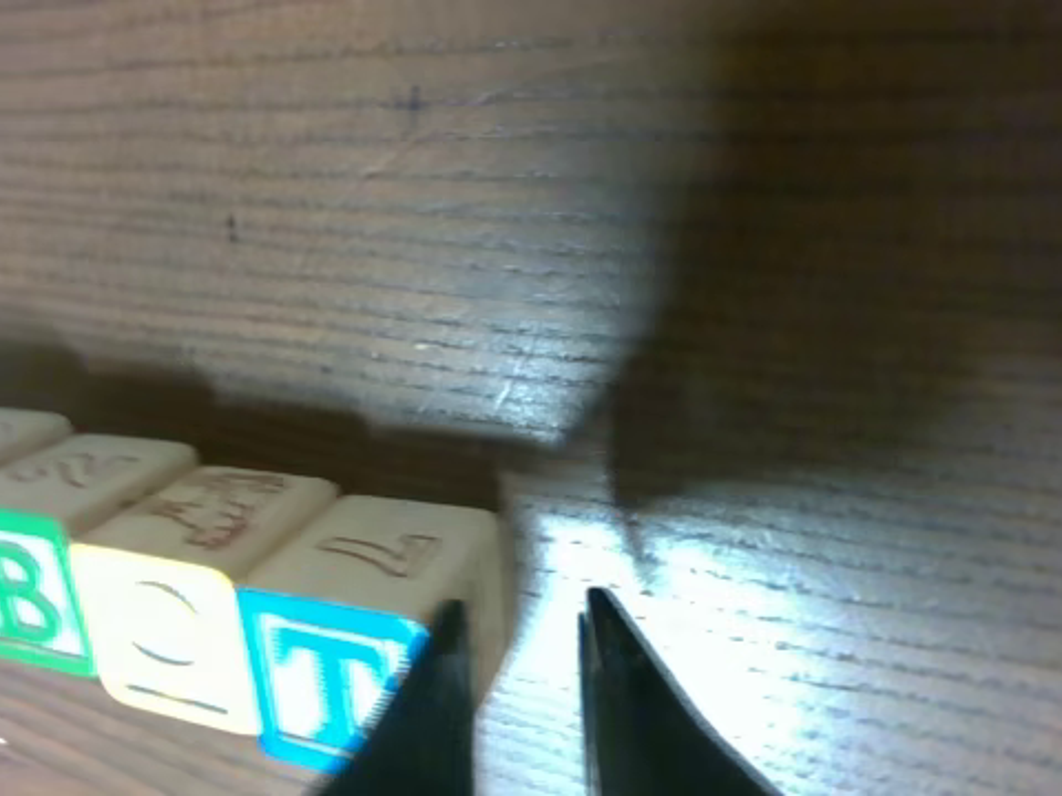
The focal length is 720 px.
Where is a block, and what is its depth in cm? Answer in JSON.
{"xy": [162, 560], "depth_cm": 10.1}
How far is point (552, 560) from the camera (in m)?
0.117
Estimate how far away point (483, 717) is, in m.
0.133
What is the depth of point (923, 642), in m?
0.101
